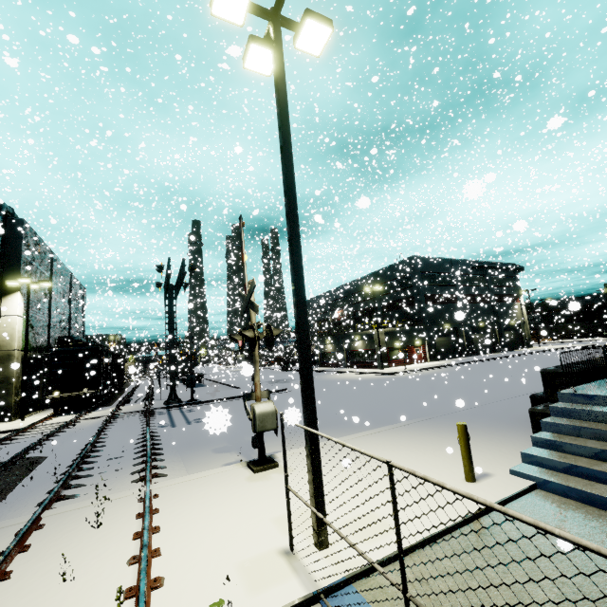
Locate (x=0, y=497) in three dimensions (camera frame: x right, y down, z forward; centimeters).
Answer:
(-829, 531, 830)

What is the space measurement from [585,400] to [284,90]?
9790 millimetres

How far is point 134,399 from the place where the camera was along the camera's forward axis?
2833 cm

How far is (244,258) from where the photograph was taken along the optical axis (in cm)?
959

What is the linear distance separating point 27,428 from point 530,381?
30.8 meters

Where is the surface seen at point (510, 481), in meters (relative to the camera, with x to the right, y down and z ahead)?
(4.26, 3.65, 6.23)

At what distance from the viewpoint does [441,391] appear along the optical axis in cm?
1914

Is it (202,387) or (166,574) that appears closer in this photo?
(166,574)

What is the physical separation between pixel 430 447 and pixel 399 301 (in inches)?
1531

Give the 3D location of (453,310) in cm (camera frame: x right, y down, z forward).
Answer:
(2227, 105, 4497)

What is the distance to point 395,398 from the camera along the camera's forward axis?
17984 mm

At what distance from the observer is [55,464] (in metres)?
10.7

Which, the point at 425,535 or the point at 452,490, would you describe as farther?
the point at 425,535

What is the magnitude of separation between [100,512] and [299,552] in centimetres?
472

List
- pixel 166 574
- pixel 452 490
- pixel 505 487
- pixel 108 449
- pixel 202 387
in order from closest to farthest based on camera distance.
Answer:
pixel 452 490, pixel 166 574, pixel 505 487, pixel 108 449, pixel 202 387

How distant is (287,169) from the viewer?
5574 mm

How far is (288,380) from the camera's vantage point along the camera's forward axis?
35438mm

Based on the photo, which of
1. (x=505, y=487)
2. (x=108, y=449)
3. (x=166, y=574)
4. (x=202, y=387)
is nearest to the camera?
(x=166, y=574)

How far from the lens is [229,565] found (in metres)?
4.46

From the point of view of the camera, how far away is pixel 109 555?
4973mm

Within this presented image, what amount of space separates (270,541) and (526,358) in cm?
4071

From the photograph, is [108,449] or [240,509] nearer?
[240,509]

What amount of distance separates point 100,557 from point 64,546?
3.25 feet
